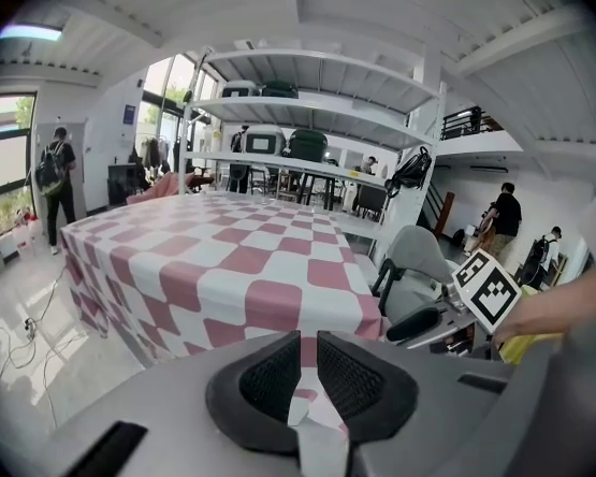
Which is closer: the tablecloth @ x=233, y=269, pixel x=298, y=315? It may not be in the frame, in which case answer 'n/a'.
pixel x=298, y=315
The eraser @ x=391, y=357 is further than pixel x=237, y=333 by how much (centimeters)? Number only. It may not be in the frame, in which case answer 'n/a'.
n/a
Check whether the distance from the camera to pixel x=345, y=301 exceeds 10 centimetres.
yes
